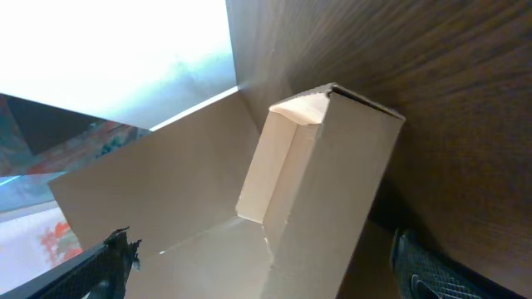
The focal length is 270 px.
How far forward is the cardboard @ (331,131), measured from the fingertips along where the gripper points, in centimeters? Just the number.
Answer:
4.4
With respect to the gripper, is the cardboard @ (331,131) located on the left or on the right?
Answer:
right
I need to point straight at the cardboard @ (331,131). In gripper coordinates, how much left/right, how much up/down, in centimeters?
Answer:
3.1 right, 2.7 up
